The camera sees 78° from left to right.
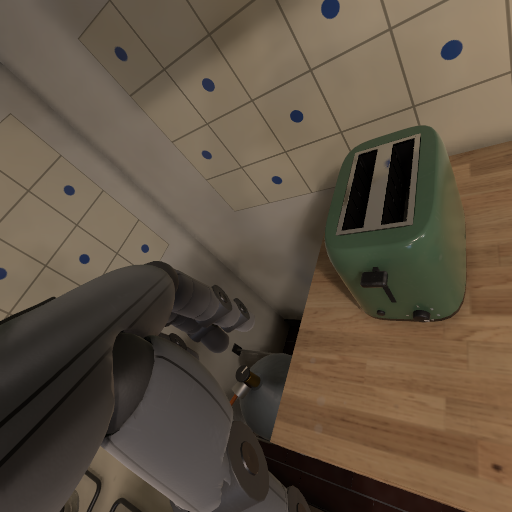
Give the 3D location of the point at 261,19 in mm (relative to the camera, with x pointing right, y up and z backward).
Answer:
(10, 428, -575)

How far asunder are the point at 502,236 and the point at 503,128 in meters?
0.23

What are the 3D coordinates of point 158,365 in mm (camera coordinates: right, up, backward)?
(-25, -28, -81)

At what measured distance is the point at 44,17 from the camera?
0.71 meters

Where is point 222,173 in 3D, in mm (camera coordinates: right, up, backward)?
(-100, 246, -946)

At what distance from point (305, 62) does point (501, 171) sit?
16.50 inches

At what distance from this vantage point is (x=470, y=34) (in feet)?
1.64

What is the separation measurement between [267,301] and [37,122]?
1.18m

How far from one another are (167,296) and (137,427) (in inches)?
1.84

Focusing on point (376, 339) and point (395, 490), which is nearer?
point (376, 339)

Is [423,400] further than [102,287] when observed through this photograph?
Yes

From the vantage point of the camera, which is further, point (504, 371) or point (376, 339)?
point (376, 339)

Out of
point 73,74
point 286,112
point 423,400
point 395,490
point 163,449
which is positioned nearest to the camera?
point 163,449

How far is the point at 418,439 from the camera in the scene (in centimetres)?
42.3

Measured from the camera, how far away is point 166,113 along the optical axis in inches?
32.45

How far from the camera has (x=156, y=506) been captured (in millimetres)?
611

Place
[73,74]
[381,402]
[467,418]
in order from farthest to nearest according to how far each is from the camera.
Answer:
[73,74], [381,402], [467,418]

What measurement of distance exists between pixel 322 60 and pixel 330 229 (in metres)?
0.35

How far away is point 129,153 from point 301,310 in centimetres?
105.5

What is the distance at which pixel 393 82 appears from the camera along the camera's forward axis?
59.3cm

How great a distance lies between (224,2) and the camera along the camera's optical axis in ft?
1.88

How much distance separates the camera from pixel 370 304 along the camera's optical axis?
0.51m

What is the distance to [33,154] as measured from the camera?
89.8cm
